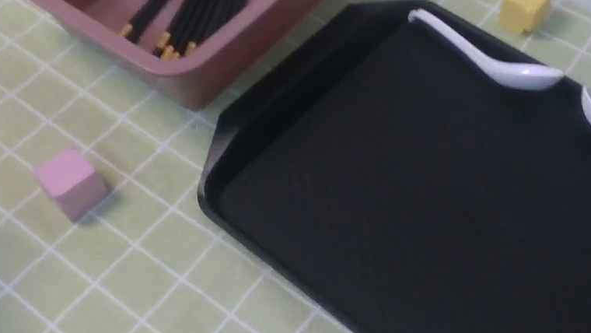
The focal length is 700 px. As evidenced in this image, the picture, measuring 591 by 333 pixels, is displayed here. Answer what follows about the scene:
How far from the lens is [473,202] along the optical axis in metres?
0.53

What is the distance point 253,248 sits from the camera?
0.52 m

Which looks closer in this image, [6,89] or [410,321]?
[410,321]

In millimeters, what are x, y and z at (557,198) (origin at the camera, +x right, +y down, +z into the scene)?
(201, 25, 528)

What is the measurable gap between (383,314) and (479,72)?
9.35 inches

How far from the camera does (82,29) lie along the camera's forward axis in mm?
565

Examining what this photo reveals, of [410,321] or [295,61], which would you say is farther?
[295,61]

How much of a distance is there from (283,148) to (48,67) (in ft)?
0.76

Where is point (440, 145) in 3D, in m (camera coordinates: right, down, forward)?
(0.118, -0.017, 0.565)

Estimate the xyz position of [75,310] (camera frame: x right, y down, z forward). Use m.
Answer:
(-0.154, 0.101, 0.521)

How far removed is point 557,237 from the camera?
0.51 m

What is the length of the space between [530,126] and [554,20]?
5.35 inches

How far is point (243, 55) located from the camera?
606 millimetres

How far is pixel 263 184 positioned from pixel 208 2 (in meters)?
0.21

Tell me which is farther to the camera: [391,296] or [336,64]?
[336,64]

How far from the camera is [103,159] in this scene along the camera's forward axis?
23.18 inches

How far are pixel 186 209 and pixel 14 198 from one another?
0.14m

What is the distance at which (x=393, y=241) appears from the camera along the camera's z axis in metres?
0.52

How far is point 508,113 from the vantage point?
57.5cm

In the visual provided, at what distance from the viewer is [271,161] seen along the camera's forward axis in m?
0.57

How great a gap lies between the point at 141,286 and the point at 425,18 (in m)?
0.33
